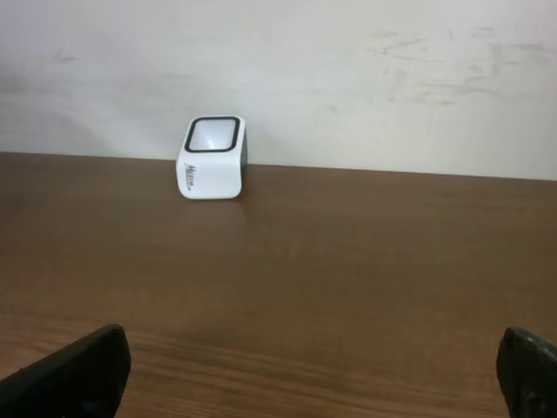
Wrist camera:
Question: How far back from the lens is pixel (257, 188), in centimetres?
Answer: 57.6

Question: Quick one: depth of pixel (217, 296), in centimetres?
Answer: 37.1

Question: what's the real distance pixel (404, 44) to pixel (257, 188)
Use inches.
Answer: 11.6

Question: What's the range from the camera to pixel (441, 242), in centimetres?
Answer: 42.4

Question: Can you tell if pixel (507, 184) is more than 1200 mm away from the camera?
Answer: no

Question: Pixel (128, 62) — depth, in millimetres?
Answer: 635

